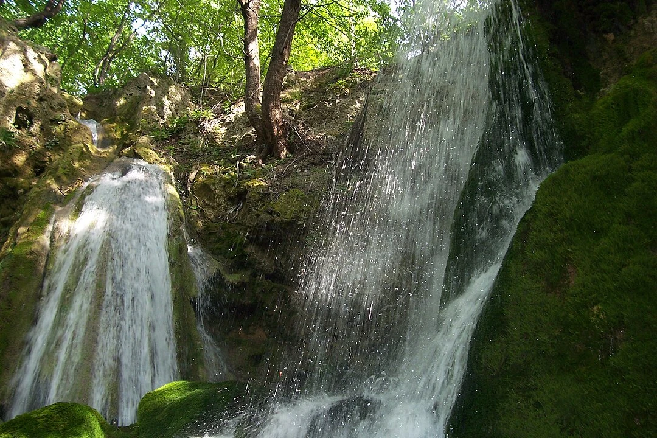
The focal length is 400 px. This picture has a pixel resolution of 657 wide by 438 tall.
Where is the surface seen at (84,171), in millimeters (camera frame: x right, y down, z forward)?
(-4314, -833, 7137)

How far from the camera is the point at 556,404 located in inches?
97.1

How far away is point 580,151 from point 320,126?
630cm

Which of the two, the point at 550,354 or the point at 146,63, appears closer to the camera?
the point at 550,354

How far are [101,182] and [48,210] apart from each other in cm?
94

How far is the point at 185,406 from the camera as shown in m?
4.10

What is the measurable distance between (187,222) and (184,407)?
4039 mm

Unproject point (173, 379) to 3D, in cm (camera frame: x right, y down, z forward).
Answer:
(-210, 218, 549)

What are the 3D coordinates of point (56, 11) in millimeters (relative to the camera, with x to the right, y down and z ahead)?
(-6618, -5061, 9844)

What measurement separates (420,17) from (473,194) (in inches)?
239

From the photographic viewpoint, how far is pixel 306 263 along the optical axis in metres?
7.15

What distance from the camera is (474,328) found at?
11.3 ft

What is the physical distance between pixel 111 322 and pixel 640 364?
223 inches

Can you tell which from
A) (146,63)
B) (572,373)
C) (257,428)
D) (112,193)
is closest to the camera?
(572,373)

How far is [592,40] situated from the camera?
15.1 feet

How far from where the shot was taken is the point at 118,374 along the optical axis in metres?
5.09

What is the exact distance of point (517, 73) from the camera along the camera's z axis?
504 centimetres

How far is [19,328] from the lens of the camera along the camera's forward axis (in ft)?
17.7

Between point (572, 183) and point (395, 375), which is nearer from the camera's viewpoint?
point (572, 183)

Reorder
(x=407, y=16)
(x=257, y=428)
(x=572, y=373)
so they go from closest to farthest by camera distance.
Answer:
(x=572, y=373) < (x=257, y=428) < (x=407, y=16)

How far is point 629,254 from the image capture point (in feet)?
8.25

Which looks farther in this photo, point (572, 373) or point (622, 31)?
point (622, 31)

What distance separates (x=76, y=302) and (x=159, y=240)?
1473mm
